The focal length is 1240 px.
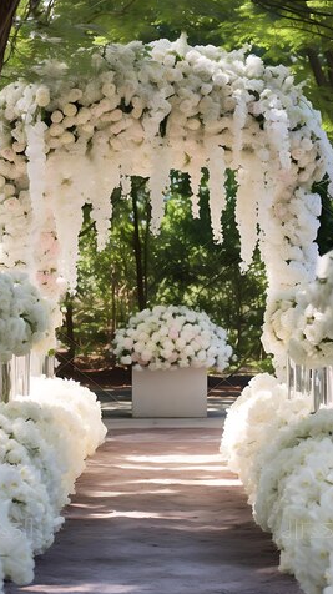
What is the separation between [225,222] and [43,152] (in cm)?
1229

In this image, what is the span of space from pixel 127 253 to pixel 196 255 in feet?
4.98

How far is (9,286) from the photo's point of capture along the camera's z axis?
723 cm

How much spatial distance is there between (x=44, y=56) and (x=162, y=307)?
778cm

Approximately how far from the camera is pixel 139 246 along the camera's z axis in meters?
21.5

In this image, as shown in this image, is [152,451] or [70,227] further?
[152,451]

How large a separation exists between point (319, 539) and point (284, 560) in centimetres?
107

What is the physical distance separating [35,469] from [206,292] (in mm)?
16165

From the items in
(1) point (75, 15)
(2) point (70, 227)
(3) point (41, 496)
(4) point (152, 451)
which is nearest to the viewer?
(3) point (41, 496)

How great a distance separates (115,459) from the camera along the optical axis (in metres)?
10.9

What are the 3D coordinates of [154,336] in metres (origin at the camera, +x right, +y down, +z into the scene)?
(-0.15, 0.47, 14.76)

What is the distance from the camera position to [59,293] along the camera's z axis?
1073 cm

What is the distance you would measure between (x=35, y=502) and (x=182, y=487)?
3.23 meters

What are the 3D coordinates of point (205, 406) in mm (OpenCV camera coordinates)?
(468, 1320, 15011)

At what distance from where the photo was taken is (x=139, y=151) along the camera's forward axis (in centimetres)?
902

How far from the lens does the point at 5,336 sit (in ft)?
23.1

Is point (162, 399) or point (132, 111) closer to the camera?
point (132, 111)

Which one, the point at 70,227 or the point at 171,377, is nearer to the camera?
the point at 70,227

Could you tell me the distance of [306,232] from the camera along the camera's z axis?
1002cm

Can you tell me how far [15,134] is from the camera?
9171mm

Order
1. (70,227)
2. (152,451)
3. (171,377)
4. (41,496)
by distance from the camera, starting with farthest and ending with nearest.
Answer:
(171,377) > (152,451) > (70,227) > (41,496)

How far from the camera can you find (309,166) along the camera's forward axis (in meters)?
9.83

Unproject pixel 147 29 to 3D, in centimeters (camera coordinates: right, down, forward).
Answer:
(-14, -199, 932)
